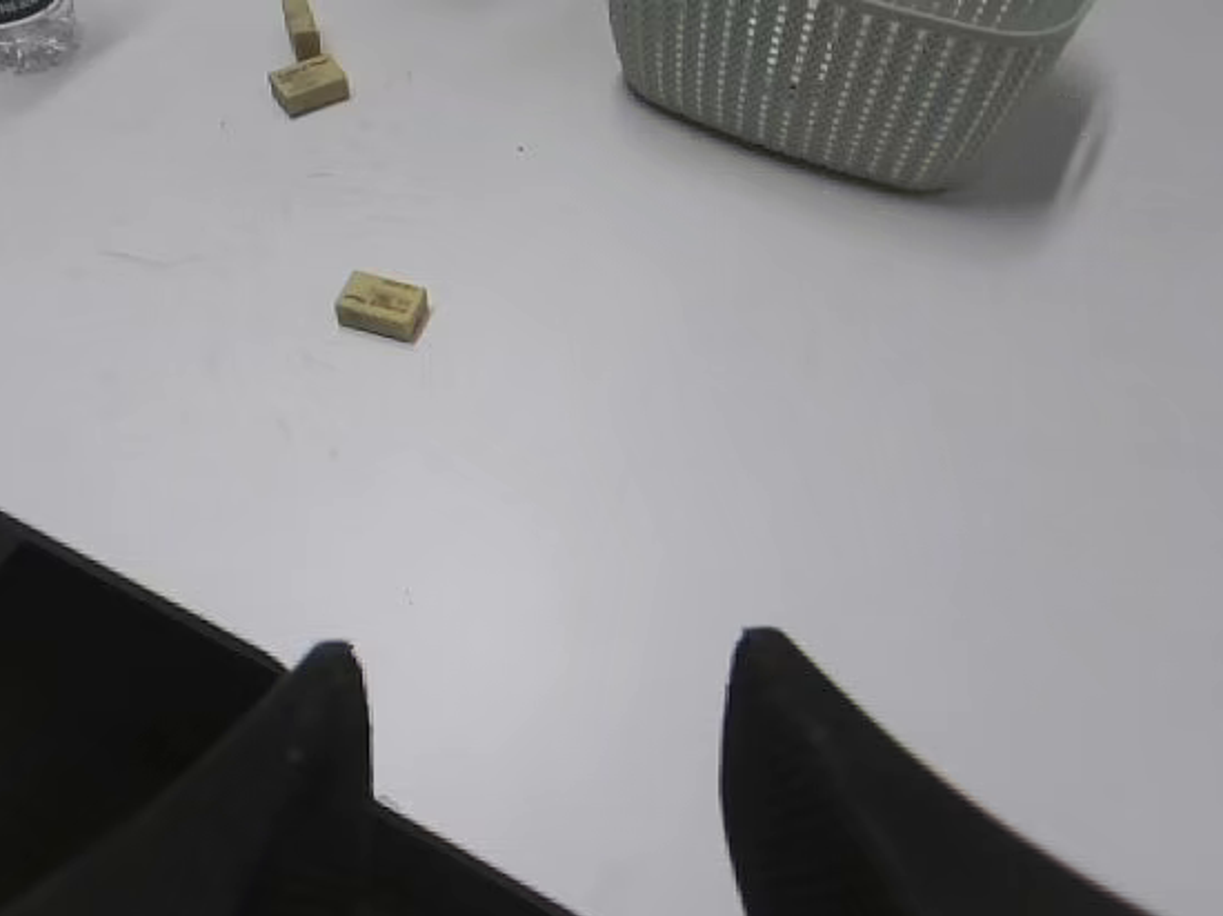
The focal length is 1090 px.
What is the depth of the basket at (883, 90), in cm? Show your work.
Real size ≈ 16.9 cm
Edge pixels: (639, 94), (1023, 94)
Size in the image = 1023 - 639 = 384 px
Distance = focal length * real size / size in the image = 1090 * 16.9 / 384 = 48.0 cm
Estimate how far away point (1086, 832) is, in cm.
33.3
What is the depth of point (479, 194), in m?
0.488
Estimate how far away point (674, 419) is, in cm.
41.9
